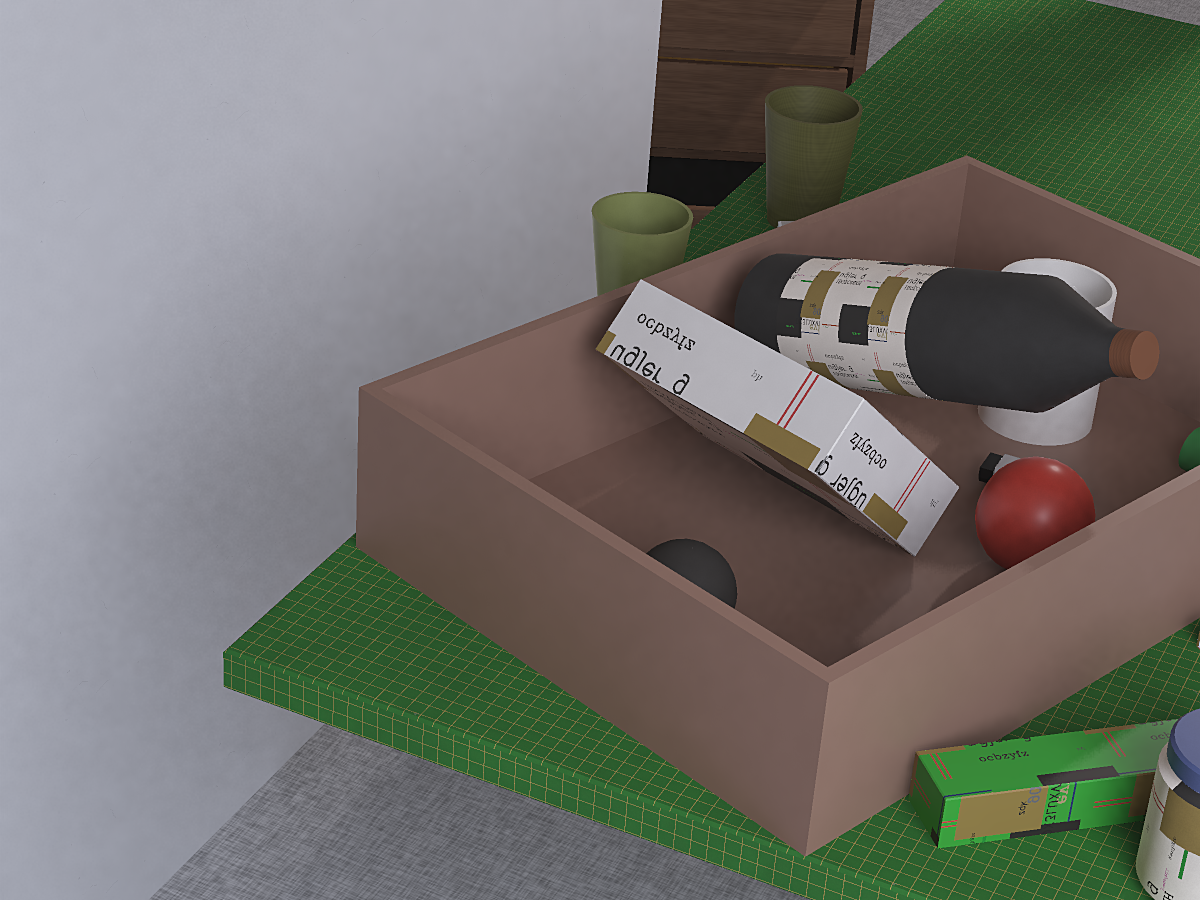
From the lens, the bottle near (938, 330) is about 1.65m away.
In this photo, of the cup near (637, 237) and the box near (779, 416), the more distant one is the cup.
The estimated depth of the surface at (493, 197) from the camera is 2.61m.
